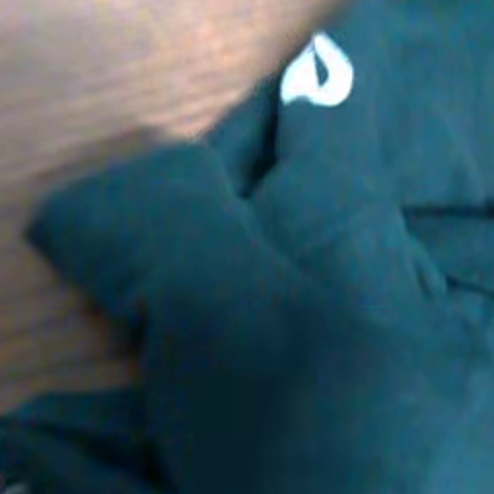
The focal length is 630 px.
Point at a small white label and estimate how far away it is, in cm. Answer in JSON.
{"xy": [317, 72], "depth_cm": 20.3}
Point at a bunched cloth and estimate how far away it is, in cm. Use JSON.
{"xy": [281, 384], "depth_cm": 16.9}
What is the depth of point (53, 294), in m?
0.19
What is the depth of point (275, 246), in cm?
18.3
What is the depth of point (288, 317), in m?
0.17
